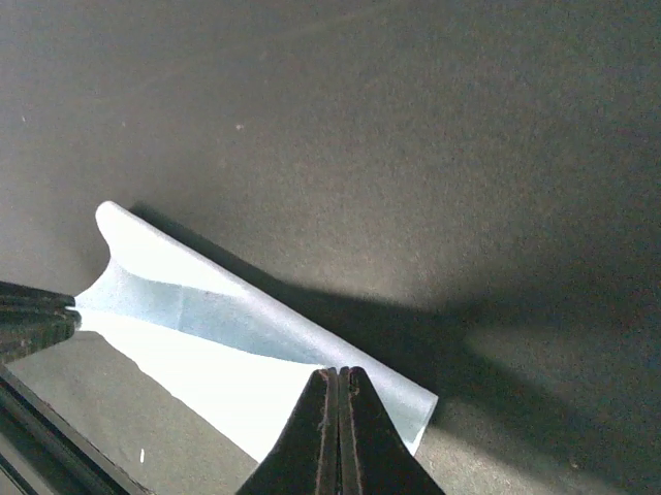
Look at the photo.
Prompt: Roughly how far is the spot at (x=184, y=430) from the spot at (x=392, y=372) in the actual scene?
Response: About 9.5 cm.

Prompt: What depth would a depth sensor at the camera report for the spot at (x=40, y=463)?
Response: Its depth is about 21.3 cm.

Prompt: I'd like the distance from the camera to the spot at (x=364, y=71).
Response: I'd say 11.3 cm.

